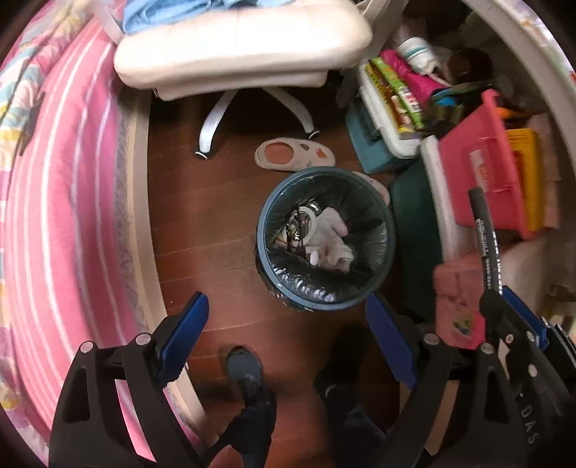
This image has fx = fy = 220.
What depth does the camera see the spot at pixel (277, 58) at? 27.3 centimetres
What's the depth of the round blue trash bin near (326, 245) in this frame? 51.9 centimetres
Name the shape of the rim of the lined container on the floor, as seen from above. Round
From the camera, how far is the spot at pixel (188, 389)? 46.3 centimetres
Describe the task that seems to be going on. The gripper seems to be reaching down to drop something into the bin or pick it up.
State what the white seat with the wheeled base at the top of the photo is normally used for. It is normally used for sitting on.
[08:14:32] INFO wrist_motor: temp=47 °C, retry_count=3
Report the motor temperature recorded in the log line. 47 °C
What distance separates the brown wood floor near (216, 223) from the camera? 67.8 centimetres
